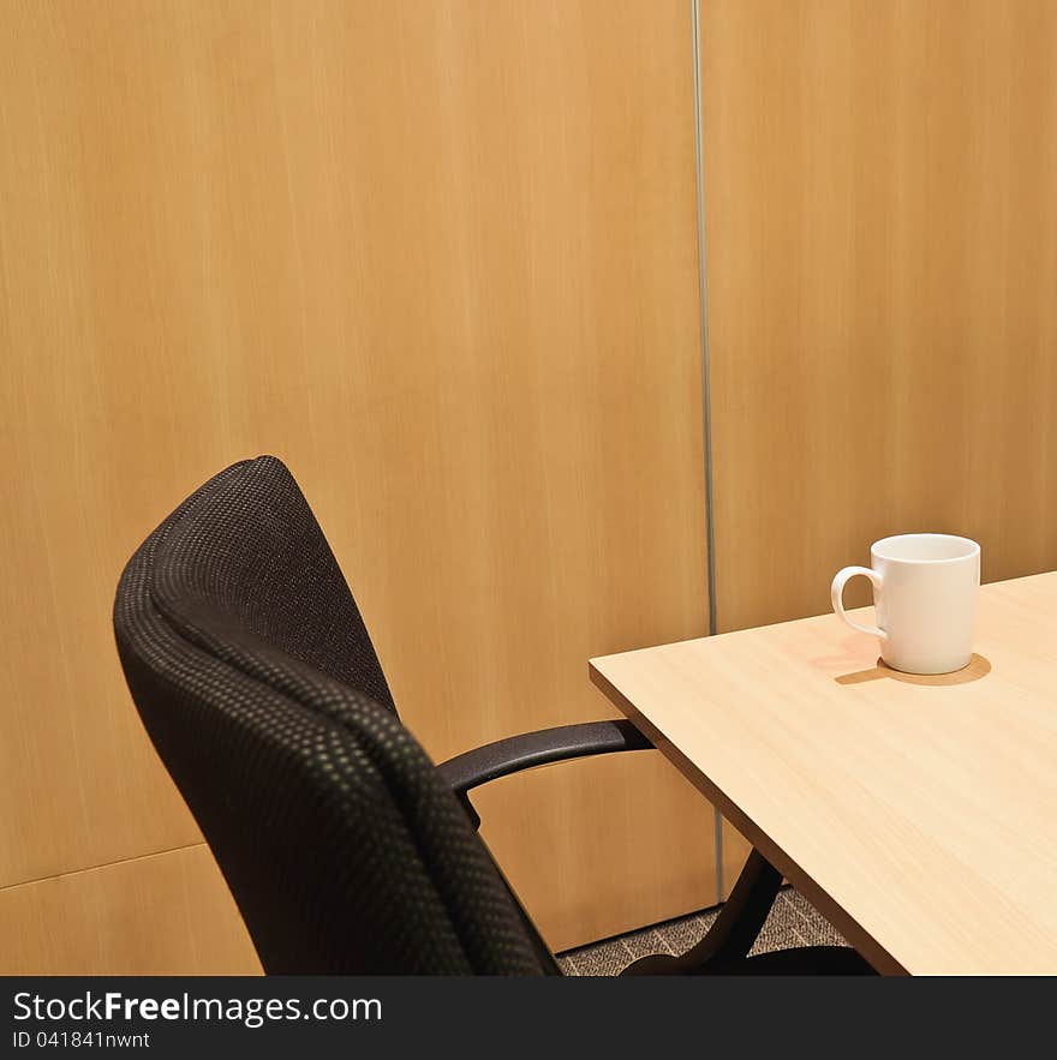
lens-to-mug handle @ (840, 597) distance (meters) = 1.40
